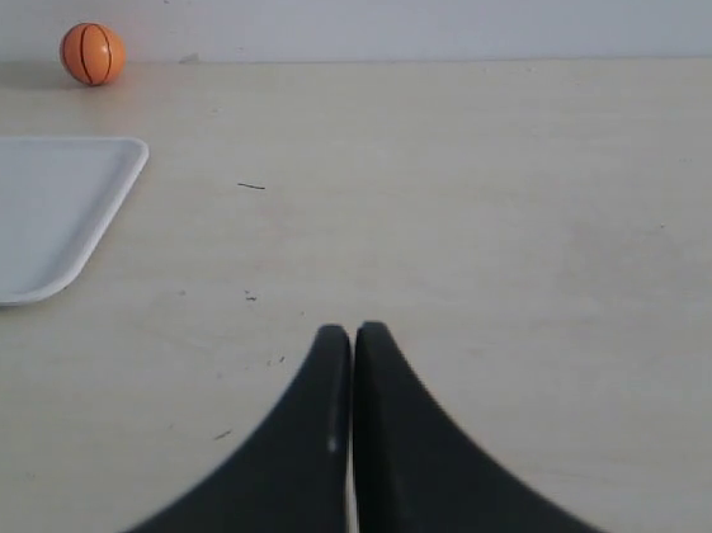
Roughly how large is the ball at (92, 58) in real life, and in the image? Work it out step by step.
Actual size ≈ 5.9 cm
Edge pixels: (92, 23), (92, 85)
Size in pixels = 85 - 23 = 62 px
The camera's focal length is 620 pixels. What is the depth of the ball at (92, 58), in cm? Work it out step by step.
Distance = focal length * actual size / size in pixels = 620 * 5.9 / 62 = 59.0 cm
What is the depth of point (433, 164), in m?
0.50
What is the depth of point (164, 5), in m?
0.65
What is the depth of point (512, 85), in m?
0.61
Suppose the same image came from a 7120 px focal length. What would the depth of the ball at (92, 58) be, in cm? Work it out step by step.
Distance = focal length * actual size / size in pixels = 7120 * 5.9 / 62 = 677.5 cm
